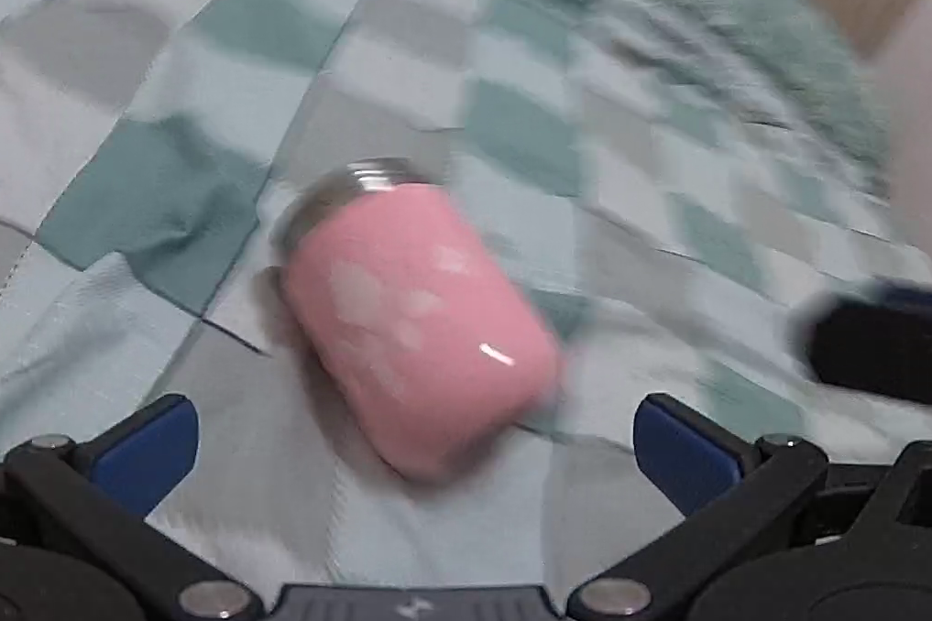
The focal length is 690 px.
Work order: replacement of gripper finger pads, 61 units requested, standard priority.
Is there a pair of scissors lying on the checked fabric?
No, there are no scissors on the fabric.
What would you say the width of the pink cup near <417, 323> is? [centimeters]
8.0 centimetres
From this vantage point, how far off is the pink cup near <417, 323>? [centimeters]
24.3 centimetres
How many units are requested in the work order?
61 units
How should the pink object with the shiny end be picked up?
It should be gripped gently but securely around its pink body, as its smooth surface may be slippery.
Okay, and how long is the pink cup near <417, 323>? [centimeters]
12.2 centimetres
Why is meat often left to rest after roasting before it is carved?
Resting helps the meat retain its juices when it is carved.
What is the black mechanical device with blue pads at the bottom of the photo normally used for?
It is normally used for grasping and holding objects.
